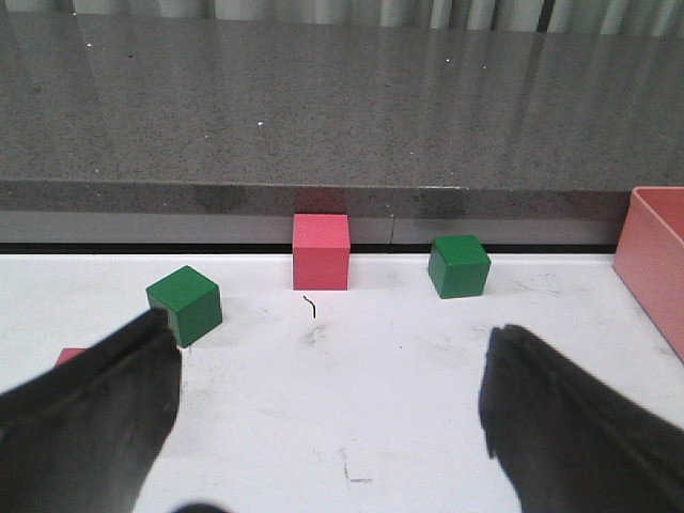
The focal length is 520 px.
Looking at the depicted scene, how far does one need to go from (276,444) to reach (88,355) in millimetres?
375

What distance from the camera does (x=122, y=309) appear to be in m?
0.54

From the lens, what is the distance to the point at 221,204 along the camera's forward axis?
58.3 cm

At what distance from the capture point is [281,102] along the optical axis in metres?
0.75

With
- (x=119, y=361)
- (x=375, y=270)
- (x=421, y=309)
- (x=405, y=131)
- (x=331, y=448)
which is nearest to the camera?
(x=119, y=361)

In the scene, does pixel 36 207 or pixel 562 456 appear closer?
pixel 562 456

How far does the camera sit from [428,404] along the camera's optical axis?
1.519 feet

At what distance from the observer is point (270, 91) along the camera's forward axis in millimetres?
780

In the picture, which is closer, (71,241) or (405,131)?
(71,241)

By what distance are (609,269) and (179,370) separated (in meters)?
0.62

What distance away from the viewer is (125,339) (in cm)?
9.0

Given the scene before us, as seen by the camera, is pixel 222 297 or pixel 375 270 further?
pixel 375 270

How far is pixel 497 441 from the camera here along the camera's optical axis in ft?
0.35

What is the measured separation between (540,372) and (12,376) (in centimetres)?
51.1

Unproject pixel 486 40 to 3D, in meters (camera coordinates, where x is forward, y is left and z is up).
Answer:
(1.043, -0.284, 0.381)

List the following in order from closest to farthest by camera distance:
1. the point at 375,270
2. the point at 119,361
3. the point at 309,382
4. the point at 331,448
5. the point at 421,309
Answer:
the point at 119,361, the point at 331,448, the point at 309,382, the point at 421,309, the point at 375,270

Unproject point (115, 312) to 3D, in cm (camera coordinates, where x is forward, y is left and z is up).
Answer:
(53.6, 23.1, -8.1)

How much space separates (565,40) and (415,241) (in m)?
0.69

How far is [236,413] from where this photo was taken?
449 mm

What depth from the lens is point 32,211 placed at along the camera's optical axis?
580 millimetres

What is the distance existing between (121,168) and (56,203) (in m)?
0.08

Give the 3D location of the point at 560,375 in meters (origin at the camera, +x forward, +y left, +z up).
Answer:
(0.087, -0.036, -0.023)

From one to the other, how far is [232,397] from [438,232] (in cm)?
30.4
